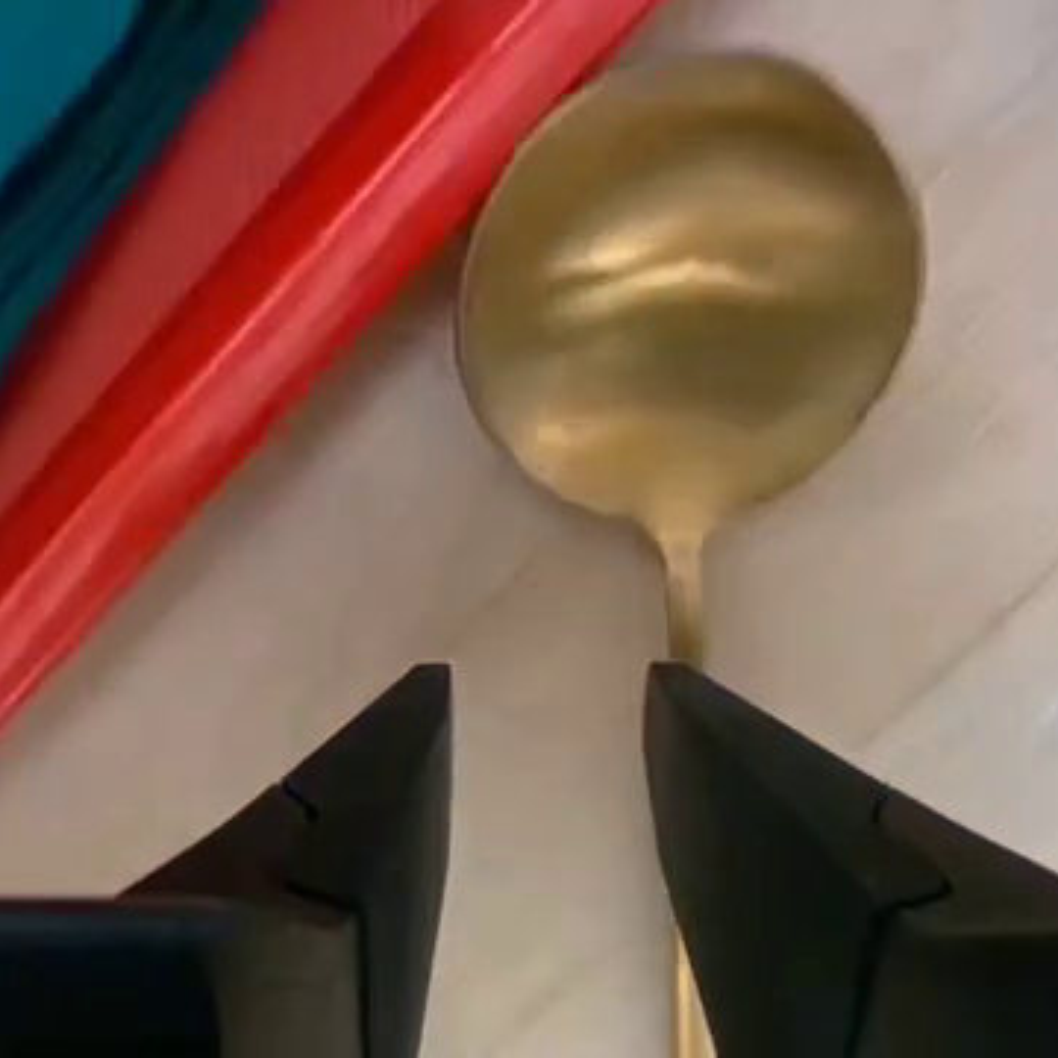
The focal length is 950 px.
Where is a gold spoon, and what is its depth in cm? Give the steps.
Location: (686, 280)
Endpoints: (556, 491), (825, 81)
Span in the image = √((825 - 556)² + (491 - 81)²) = 490 px
Actual span ≈ 5.1 cm
Depth = focal length · actual span / span in the image = 950 · 5.1 / 490 = 9.9 cm
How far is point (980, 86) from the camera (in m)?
0.108
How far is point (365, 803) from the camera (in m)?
0.070
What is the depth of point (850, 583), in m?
0.119
